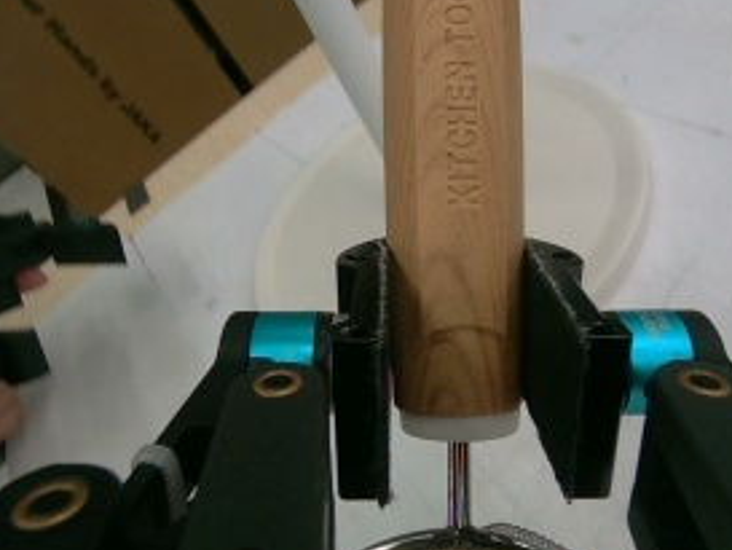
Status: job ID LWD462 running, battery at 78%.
**Is it the spot at 272,245 or the cardboard box seen at 79,57 that's farther from the camera? Use a full sentence.**
Between the cardboard box seen at 79,57 and the spot at 272,245, the one that lies farther from the camera is the cardboard box seen at 79,57.

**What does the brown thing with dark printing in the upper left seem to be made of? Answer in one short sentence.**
It seems to be made of cardboard.

**Find the distance between the spot at 218,76 and the camera. Measure in inches. Use a full sentence.**
The camera depth at the spot at 218,76 is 73.2 inches.

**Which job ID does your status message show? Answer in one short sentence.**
The job ID is LWD462.

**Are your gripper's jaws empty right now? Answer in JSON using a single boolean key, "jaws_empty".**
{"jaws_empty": false}

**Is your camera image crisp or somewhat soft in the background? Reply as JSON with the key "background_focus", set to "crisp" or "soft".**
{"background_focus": "soft"}

**Tell me how far into the scene the wooden handle seen at 457,173 sits, measured from the camera. Measure in inches. Use a full sentence.**
Along the camera's viewing axis, the wooden handle seen at 457,173 is 3.7 inches out.

